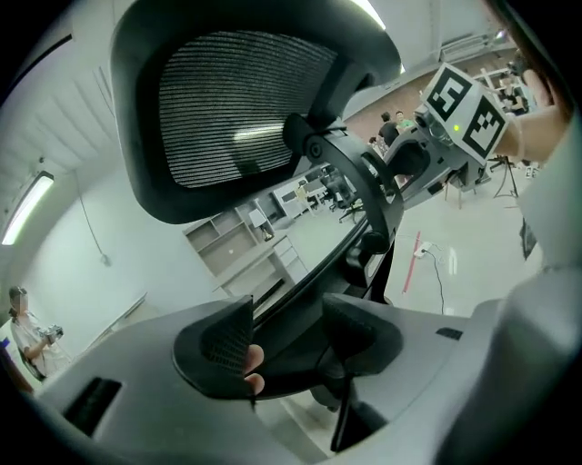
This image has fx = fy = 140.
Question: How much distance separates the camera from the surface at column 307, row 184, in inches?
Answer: around 141 in

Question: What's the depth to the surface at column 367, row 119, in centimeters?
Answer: around 355 cm

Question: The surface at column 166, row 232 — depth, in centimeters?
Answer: around 117 cm

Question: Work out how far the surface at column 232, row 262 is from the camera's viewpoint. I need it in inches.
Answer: around 60 in

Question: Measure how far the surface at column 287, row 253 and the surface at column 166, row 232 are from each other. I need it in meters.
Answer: around 1.35 m

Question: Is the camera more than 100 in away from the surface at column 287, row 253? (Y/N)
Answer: N

